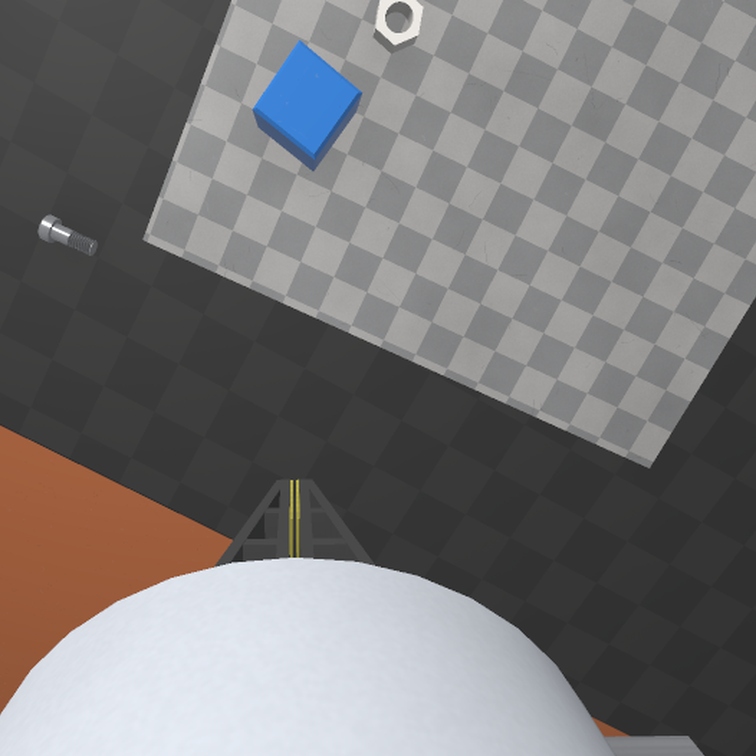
Does the nut at (393, 38) sit on the left-hand side of the gripper in this picture? No.
Fingertip proximity: point (439, 460) or point (526, 38)? Point (439, 460).
Measure the gap from the fingertips to the bolt at (65, 236). Report lengths in cm. Round it. 19 cm.
Relative move from jaws to the cube at (306, 105)? Report lengths in cm. Round it. Right 1 cm, up 13 cm, forward 11 cm.
